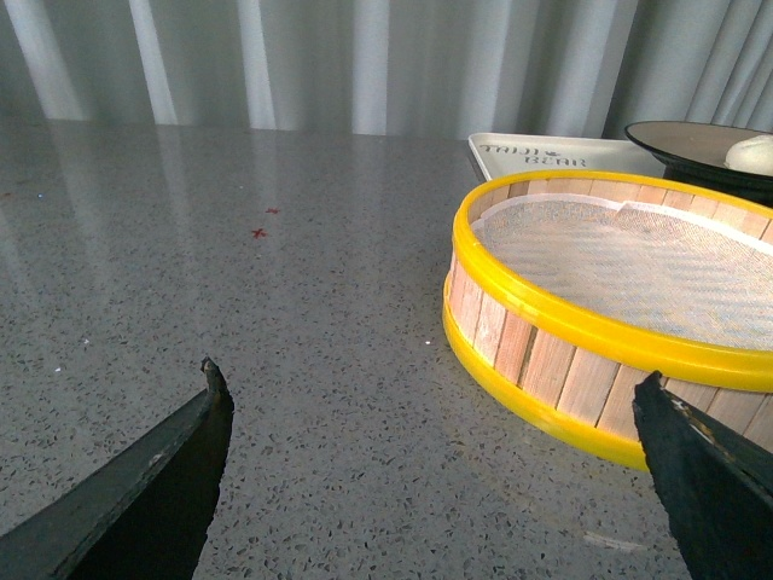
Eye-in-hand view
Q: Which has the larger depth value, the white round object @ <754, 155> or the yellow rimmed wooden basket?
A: The white round object
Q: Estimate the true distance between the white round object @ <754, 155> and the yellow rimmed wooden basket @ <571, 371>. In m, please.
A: 0.358 m
